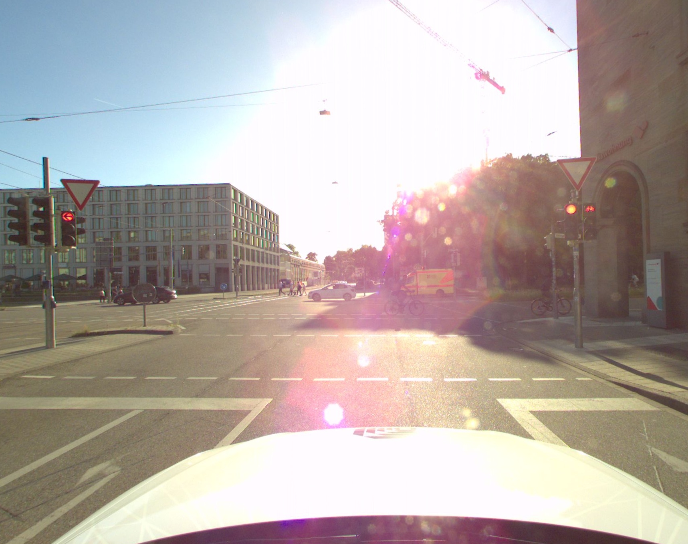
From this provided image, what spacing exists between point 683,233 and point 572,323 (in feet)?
12.8

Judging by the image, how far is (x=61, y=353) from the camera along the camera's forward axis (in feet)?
29.6

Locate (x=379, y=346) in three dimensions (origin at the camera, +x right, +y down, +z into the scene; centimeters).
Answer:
(89, 177, 922)

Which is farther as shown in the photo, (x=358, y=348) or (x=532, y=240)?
(x=532, y=240)

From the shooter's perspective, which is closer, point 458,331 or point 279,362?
point 279,362

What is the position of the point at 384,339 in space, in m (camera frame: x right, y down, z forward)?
(1.16, 1.83, 10.59)

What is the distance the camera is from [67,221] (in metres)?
9.61

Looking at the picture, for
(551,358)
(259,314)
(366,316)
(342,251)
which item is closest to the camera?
(551,358)

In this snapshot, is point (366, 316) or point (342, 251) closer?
point (366, 316)

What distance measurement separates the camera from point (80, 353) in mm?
8941

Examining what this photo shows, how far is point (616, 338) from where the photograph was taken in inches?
337

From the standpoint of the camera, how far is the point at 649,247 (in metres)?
10.1

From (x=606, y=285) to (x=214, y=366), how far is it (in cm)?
1273

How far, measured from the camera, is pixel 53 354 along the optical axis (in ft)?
29.4

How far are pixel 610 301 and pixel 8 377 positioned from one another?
52.1 ft

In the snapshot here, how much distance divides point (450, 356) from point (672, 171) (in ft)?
24.9

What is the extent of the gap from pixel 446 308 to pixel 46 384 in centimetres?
1712

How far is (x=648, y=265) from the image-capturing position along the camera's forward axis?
9689 mm

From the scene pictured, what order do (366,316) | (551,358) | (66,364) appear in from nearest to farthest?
(551,358) → (66,364) → (366,316)

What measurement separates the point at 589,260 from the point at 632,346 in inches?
267

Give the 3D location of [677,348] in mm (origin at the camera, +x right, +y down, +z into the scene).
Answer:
(6608, 1489, 7063)

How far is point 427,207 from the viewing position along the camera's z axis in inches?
1746

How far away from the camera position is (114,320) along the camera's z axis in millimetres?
18318
